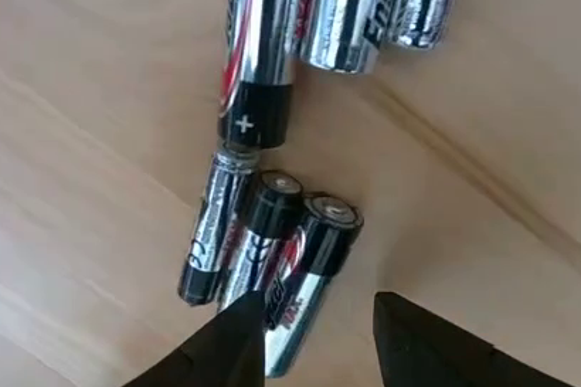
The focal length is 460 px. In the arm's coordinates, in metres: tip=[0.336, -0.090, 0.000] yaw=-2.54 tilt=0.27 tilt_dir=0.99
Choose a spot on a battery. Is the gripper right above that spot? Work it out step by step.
Battery: pixel (303, 274)
Spot straight below the gripper: (336, 293)
Error right in the picture ≈ -0.005 m
Error up in the picture ≈ 0.013 m
Picture right, in the arm's axes = (cos(yaw), sin(yaw)) = (cos(-2.54), sin(-2.54)) = (-0.824, -0.566)
Picture up, in the arm's axes = (-sin(yaw), cos(yaw)) = (0.566, -0.824)
Move = error right × picture right + error up × picture up = -0.005 × (-0.824, -0.566) + 0.013 × (0.566, -0.824) = (0.011, -0.008) m
Target = tip + move = (0.336, -0.090) + (0.011, -0.008) = (0.347, -0.098) m
Length of the move = √(0.011² + (-0.008)²) = 0.014 m
Lined up (within 0.02 m)? 0.014 < 0.02, so yes
